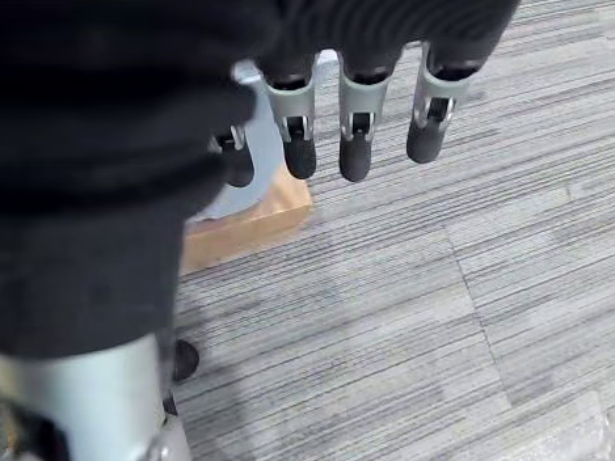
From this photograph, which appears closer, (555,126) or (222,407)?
(222,407)

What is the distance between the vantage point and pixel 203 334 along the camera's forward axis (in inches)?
22.68

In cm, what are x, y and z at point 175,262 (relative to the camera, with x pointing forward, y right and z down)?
(8.9, -2.8, 0.7)

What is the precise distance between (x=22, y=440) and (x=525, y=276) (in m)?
0.73

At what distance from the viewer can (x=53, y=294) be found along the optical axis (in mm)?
63

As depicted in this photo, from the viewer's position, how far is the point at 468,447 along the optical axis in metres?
0.63

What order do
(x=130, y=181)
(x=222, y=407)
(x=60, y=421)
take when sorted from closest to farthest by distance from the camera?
(x=130, y=181) < (x=60, y=421) < (x=222, y=407)

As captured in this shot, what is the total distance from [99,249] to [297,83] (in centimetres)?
8.0

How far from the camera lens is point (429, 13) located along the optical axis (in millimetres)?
75

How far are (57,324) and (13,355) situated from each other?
0.035 feet

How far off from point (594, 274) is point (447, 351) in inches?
11.81

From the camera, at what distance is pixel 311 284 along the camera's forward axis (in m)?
0.61

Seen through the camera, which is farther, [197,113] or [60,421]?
[60,421]

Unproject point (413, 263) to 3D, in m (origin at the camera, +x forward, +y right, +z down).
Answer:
(0.651, 0.167, 0.053)

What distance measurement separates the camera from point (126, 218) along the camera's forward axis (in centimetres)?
6.3

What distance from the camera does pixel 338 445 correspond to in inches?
23.30

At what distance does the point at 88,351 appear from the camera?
0.253ft
